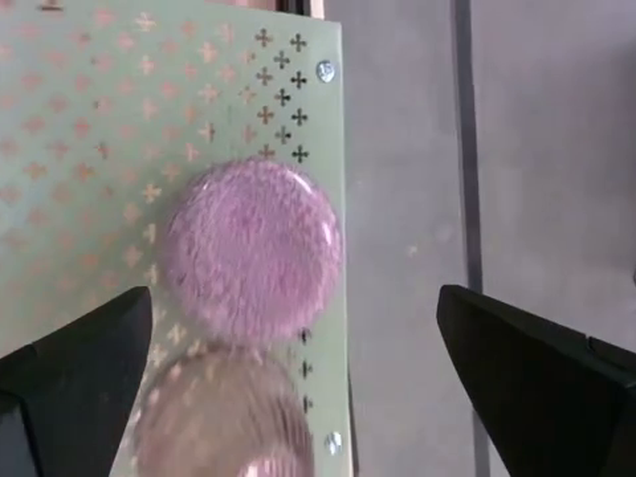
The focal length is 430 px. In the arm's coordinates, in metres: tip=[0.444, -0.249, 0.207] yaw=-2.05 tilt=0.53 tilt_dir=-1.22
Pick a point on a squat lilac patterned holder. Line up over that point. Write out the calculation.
Squat lilac patterned holder: at (255, 256)
Where the gripper would land: (259, 296)
Error right in the image ≈ -0.002 m
Error up in the image ≈ 0.014 m
Image right, in the arm's axes = (cos(yaw), sin(yaw)) = (cos(-2.05), sin(-2.05)) = (-0.461, -0.887)
Image up, in the arm's axes = (-sin(yaw), cos(yaw)) = (0.887, -0.461)
Move = error right × image right + error up × image up = -0.002 × (-0.461, -0.887) + 0.014 × (0.887, -0.461) = (0.013, -0.005) m
Goal = tip + move = (0.444, -0.249) + (0.013, -0.005) = (0.457, -0.254) m
Length of the move = √(0.013² + (-0.005)²) = 0.014 m
Already lined up (within 0.02 m)? 0.014 < 0.02, so yes
